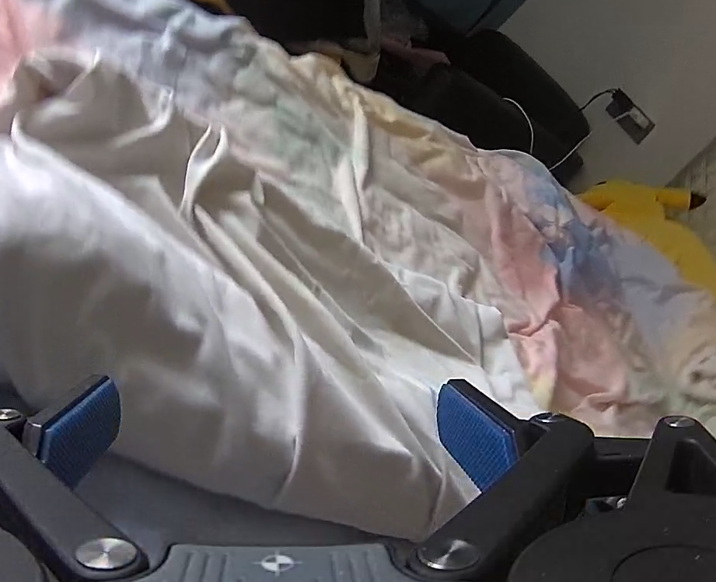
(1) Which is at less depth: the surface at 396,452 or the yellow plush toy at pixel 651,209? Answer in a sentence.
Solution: Of the surface at 396,452 and the yellow plush toy at pixel 651,209, the camera is closer to the surface at 396,452.
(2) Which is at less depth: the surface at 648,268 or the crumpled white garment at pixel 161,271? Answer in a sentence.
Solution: Of the surface at 648,268 and the crumpled white garment at pixel 161,271, the camera is closer to the crumpled white garment at pixel 161,271.
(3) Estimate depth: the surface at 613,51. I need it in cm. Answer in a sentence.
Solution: The distance between the lens and the surface at 613,51 is 162.9 cm.
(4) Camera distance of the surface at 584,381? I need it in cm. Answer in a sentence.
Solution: The surface at 584,381 lies at roughly 60.9 cm from the camera.
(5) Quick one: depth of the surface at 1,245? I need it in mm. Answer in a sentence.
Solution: The surface at 1,245 sits 161 mm from the camera.
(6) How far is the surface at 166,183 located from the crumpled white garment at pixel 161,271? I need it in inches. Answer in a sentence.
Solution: The actual distance between the surface at 166,183 and the crumpled white garment at pixel 161,271 is close to 3.4 in.
